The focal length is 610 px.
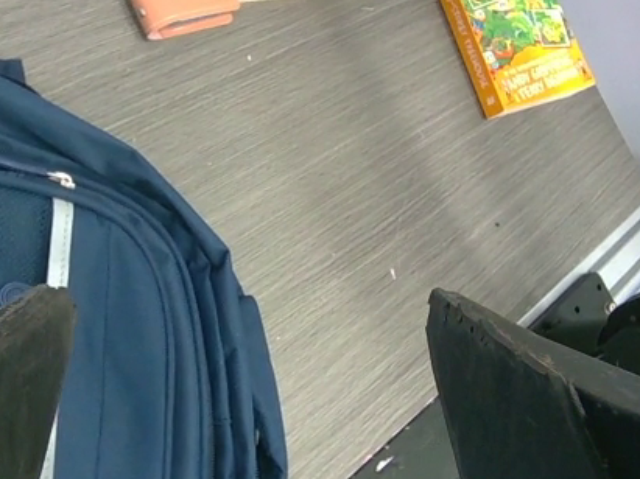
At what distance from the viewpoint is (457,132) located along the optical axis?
1.768 feet

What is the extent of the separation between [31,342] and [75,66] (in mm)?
302

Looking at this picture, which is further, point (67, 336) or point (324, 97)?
point (324, 97)

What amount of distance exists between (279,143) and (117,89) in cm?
12.0

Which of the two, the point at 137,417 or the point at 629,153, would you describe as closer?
the point at 137,417

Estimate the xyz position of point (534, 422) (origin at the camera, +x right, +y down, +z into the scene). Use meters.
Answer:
(0.033, 0.028, 0.097)

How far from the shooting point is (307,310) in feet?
1.39

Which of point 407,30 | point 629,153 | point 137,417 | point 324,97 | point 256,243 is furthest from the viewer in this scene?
point 629,153

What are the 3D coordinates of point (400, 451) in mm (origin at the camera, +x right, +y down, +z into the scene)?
(57, 151, 443)

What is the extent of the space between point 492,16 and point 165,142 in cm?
33.4

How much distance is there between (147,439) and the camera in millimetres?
274

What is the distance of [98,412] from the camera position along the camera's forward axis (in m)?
0.26

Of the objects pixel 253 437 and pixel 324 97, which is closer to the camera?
pixel 253 437

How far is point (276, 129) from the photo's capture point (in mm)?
443

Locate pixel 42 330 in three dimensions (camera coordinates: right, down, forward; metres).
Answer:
(-0.059, 0.019, 0.125)

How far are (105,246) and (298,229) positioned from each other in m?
0.18

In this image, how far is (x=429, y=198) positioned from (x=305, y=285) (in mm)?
141

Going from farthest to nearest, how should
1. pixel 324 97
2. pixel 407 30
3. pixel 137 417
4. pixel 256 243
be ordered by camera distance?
pixel 407 30 > pixel 324 97 > pixel 256 243 > pixel 137 417

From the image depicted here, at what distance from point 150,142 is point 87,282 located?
0.15 meters

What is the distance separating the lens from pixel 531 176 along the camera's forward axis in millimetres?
578

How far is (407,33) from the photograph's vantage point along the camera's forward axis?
0.53 meters

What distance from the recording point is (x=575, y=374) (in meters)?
0.09

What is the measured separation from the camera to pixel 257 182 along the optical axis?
0.42 m
